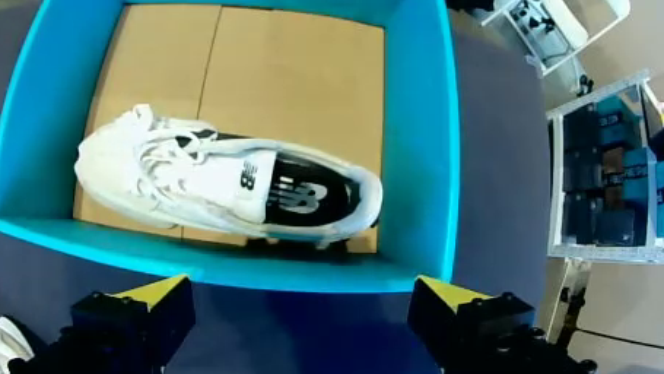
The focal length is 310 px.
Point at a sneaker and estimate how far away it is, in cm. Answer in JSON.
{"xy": [164, 171], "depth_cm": 22.6}
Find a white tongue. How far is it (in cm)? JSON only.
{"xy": [229, 181], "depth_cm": 21.7}
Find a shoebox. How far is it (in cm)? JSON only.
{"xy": [304, 35], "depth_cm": 34.9}
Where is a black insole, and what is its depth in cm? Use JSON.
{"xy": [310, 196], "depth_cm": 27.4}
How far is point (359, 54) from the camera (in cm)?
35.5
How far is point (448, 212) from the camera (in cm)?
20.2
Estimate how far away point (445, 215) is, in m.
0.20
